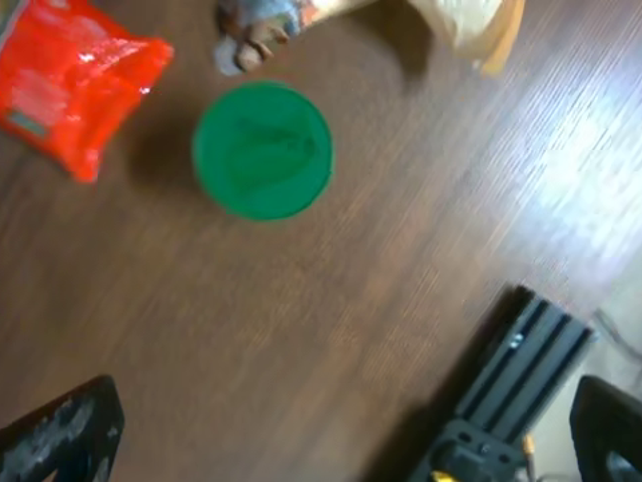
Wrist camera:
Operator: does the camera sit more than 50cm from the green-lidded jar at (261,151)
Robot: no
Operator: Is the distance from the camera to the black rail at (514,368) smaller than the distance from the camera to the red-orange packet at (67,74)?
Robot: no
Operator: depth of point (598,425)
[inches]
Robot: 2.9in
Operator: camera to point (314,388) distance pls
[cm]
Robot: 31.8cm
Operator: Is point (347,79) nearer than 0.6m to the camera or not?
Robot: yes
